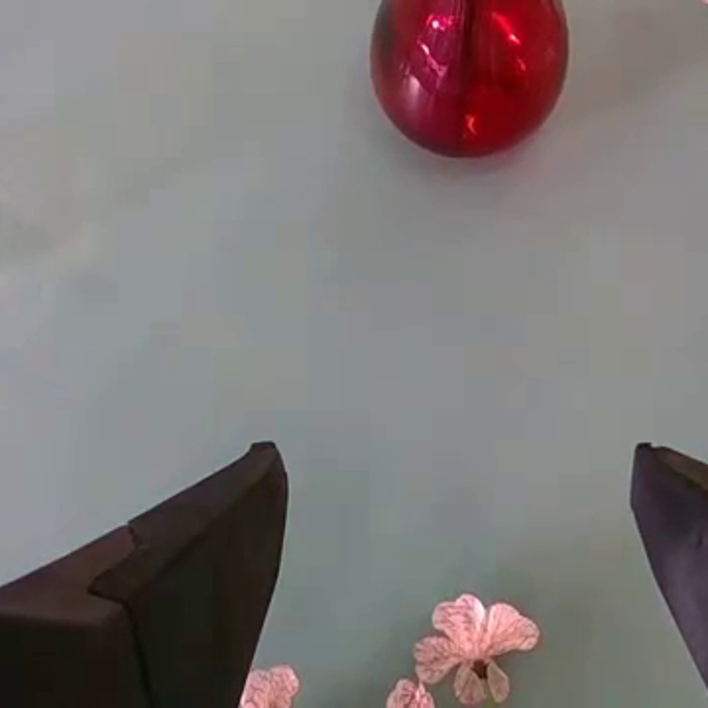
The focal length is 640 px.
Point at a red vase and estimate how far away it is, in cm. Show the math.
Position in the image: (469, 71)
Edges: (372, 78), (565, 78)
Size in the image = 565 − 372 = 193 px
Real size ≈ 6.7 cm
Distance from the camera = focal length × real size ÷ size in the image = 640 × 6.7 ÷ 193 = 22.2 cm
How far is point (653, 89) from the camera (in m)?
0.244
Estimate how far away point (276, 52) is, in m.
0.255
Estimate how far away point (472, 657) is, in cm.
19.4
